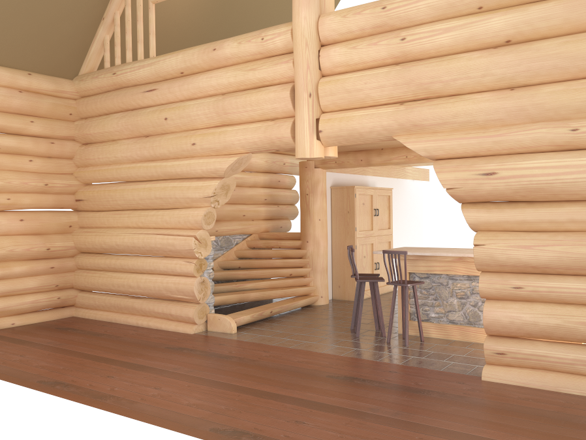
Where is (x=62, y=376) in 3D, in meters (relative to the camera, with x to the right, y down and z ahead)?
(-2.69, 1.83, 6.70)

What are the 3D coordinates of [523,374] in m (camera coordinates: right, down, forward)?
(2.45, 1.64, 6.18)

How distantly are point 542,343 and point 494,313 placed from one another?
1.83 ft

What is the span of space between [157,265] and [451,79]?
5454mm

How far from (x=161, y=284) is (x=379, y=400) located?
4.77 metres

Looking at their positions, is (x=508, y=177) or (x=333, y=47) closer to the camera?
(x=508, y=177)

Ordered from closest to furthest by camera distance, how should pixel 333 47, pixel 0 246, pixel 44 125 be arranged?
pixel 333 47 → pixel 0 246 → pixel 44 125

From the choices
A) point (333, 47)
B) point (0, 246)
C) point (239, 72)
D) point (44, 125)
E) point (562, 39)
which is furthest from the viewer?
point (44, 125)

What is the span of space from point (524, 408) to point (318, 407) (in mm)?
1927

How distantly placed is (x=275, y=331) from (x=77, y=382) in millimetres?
3406

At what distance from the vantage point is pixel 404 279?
8.78 meters

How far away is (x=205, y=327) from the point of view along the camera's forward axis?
30.4ft

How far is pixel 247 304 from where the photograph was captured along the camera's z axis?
11.8m

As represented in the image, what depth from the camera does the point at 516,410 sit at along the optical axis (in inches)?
213

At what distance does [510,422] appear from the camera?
200 inches

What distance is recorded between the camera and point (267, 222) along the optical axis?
1253 cm

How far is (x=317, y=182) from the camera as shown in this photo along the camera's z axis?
11676 millimetres

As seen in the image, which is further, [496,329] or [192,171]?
[192,171]

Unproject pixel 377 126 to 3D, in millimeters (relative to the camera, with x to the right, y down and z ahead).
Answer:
(1039, -1151, 7150)

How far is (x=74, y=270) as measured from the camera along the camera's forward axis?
35.4ft

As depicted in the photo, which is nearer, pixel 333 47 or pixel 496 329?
pixel 496 329

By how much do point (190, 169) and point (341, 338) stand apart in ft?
11.4

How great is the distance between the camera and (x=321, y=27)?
7.62 m
